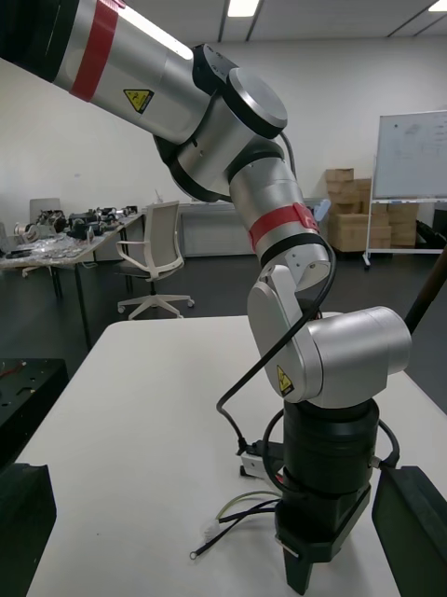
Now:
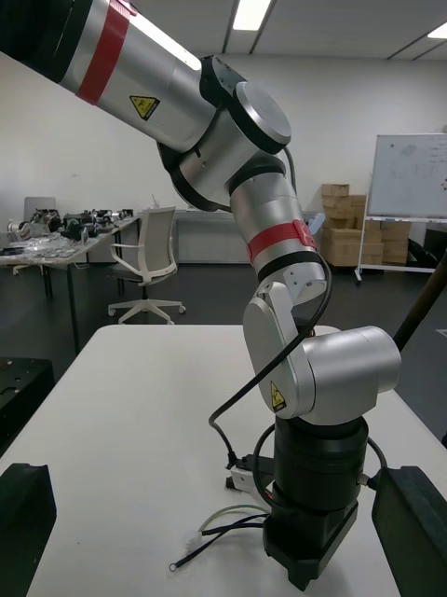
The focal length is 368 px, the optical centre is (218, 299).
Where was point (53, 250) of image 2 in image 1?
[60, 250]
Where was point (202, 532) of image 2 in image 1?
[219, 519]
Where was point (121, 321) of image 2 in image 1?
[131, 317]
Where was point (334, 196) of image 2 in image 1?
[339, 181]
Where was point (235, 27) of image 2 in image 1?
[229, 14]
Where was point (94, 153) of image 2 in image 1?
[95, 151]
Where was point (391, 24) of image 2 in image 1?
[390, 0]
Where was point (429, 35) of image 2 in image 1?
[430, 9]
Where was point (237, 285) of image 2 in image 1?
[244, 276]
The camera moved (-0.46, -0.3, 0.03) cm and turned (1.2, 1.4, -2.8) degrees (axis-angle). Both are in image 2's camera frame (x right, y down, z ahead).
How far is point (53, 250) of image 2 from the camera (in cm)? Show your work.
Same point in image 1: (60, 250)
Lens distortion: small
Corrected for the turn = (60, 250) rotated by (-1.2, -1.4, 2.8) degrees = (52, 249)
Disparity in x = 52 - 53 = -1 px, too small to triangulate
Estimated depth: about 262.1 cm
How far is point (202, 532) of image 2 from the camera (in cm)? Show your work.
Same point in image 1: (219, 519)
Lens distortion: small
Corrected for the turn = (219, 519) rotated by (-1.2, -1.4, 2.8) degrees = (199, 529)
Disparity in x = 199 - 202 = -3 px, too small to triangulate
Estimated depth: about 45.5 cm
